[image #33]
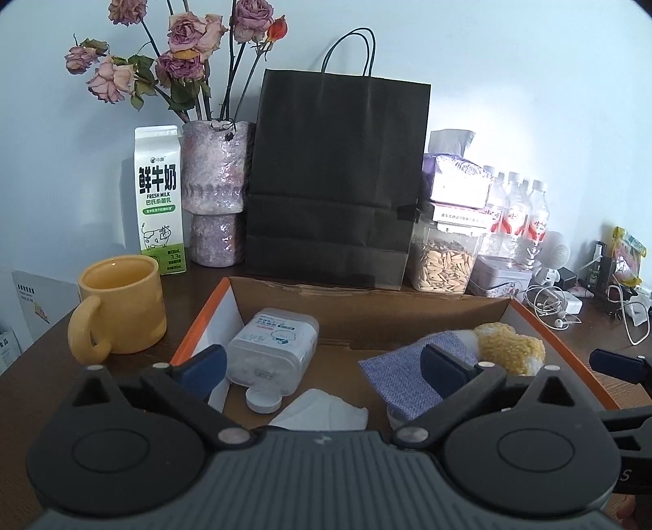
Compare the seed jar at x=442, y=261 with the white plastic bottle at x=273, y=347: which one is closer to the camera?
the white plastic bottle

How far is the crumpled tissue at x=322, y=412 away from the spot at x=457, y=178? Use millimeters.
approximately 359 millimetres

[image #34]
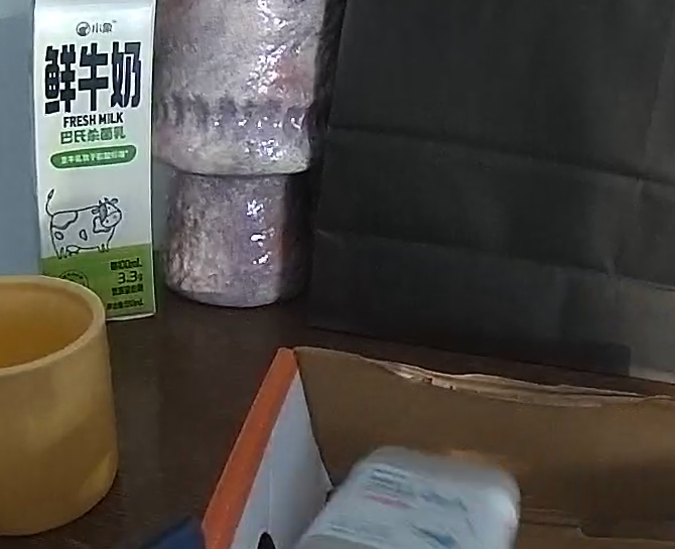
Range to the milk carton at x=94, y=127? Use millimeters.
approximately 419 millimetres

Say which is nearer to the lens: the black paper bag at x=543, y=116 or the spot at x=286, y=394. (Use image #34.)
the spot at x=286, y=394

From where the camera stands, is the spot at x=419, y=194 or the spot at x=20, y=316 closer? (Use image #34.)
the spot at x=20, y=316

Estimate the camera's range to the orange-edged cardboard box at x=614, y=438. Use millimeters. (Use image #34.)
approximately 287 millimetres

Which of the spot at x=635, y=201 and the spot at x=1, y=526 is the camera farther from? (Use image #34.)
the spot at x=635, y=201

